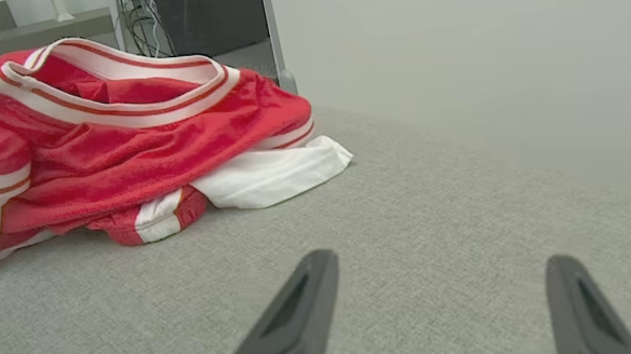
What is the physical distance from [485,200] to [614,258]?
0.101 m

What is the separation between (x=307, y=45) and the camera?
1.083 metres

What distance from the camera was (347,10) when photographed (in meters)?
0.952

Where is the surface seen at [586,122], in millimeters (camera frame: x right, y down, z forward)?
(356, -78, 658)

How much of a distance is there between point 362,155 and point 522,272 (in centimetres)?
21.0

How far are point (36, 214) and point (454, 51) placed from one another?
61.5 cm

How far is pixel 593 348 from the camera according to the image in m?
0.072

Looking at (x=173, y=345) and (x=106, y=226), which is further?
(x=106, y=226)

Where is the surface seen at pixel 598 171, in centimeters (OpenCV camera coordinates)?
(38.2, -1.4, 66.7)

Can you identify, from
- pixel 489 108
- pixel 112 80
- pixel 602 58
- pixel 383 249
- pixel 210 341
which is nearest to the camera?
pixel 210 341

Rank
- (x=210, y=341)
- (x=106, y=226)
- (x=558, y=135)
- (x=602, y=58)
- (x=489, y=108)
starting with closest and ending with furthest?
(x=210, y=341) → (x=106, y=226) → (x=602, y=58) → (x=558, y=135) → (x=489, y=108)

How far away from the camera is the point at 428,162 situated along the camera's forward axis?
422 millimetres

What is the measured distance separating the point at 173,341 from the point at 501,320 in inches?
6.24

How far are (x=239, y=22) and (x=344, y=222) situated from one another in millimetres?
2068

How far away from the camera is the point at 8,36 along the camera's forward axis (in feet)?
8.337

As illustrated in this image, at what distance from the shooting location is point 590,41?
617 millimetres

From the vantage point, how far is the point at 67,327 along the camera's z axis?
0.300 m

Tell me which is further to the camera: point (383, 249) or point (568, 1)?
point (568, 1)

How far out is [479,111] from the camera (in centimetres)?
80.4

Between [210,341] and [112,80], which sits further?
[112,80]

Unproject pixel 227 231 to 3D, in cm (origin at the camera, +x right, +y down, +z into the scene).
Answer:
(-5.4, 3.5, 35.7)

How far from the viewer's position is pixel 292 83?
116.8cm

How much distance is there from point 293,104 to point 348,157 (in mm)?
57
